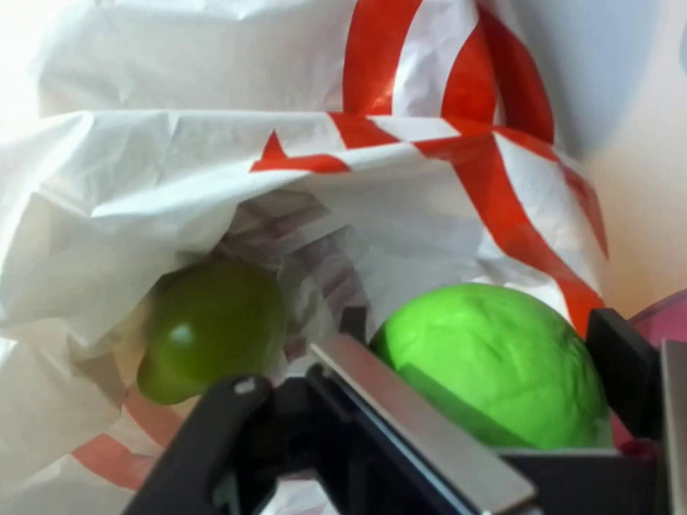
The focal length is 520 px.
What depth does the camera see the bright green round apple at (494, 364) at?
approximately 120 millimeters
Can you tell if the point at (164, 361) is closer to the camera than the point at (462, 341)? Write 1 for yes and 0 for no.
0
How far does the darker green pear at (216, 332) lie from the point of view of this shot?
approximately 251 millimeters
